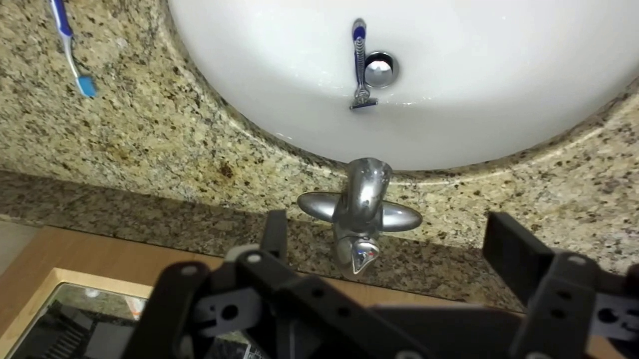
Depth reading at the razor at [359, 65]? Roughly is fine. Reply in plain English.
The camera is separated from the razor at [359, 65] by 34 centimeters.
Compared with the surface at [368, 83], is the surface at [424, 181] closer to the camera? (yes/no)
no
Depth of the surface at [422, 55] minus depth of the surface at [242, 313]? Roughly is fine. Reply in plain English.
The camera's distance to the surface at [422, 55] is greater than its distance to the surface at [242, 313] by 21 centimeters.
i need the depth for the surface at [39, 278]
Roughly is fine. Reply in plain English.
In this image, the depth of the surface at [39, 278] is roughly 44 centimeters.
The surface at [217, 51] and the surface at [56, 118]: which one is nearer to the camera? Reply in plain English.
In the comparison between the surface at [217, 51] and the surface at [56, 118], the closer to the camera is the surface at [217, 51].
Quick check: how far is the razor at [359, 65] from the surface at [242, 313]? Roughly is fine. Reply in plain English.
Going straight from the razor at [359, 65] to the surface at [242, 313] covers 27 centimeters.
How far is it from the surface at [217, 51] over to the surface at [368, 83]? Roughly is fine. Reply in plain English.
In the real scene, the surface at [217, 51] and the surface at [368, 83] are separated by 15 centimeters, point to point.
